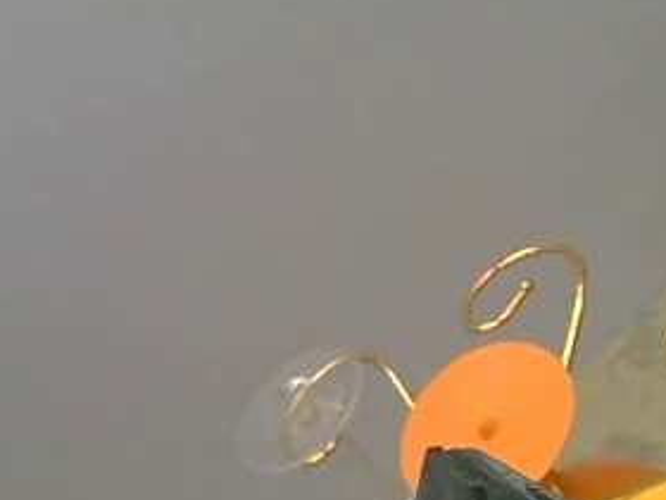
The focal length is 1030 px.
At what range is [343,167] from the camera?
0.75m

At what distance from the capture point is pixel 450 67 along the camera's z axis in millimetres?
748

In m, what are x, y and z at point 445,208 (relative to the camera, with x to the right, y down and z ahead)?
(0.080, -0.030, 0.787)

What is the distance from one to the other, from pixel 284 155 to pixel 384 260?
0.12m

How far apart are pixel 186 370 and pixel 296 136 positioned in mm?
193

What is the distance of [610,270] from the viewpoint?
2.790 ft

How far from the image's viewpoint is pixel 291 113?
2.373 ft

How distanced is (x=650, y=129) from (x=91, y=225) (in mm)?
424

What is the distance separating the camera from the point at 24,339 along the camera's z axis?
2.351ft

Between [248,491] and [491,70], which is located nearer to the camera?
[491,70]

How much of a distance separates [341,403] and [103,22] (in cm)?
33.6

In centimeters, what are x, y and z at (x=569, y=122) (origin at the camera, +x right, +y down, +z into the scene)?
(16.9, -9.3, 79.3)

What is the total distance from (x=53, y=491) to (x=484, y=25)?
468mm

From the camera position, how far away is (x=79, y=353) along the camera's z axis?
73.4cm

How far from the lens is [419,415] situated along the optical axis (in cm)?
43.5

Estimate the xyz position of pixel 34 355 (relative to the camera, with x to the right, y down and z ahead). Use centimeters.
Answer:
(-21.8, 7.7, 72.4)

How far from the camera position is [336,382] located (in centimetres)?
46.4

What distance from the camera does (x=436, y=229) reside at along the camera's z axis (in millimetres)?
789

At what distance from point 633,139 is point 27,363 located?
48.2cm
